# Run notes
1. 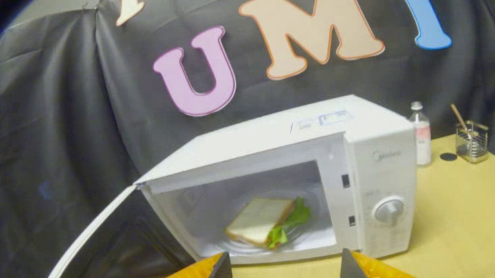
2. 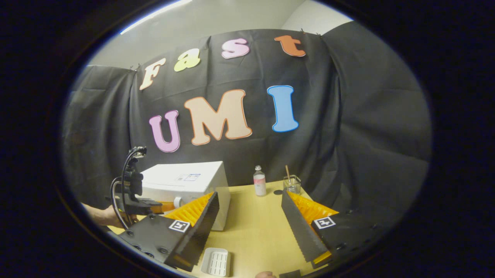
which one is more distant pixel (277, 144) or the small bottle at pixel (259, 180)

Pixel (277, 144)

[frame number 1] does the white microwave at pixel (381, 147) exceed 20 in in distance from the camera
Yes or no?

No

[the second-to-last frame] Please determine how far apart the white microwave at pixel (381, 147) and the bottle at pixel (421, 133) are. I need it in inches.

14.9 in

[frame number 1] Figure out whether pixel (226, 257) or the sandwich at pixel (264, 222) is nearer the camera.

Pixel (226, 257)

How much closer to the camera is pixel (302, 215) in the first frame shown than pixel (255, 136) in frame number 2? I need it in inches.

13.1 in

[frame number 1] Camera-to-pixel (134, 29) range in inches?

27.3 in

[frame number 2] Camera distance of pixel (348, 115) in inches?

23.0 in

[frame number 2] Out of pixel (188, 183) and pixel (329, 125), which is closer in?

Pixel (188, 183)

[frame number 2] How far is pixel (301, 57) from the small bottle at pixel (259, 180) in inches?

37.8 in

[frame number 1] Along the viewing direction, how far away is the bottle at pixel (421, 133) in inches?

16.7 in

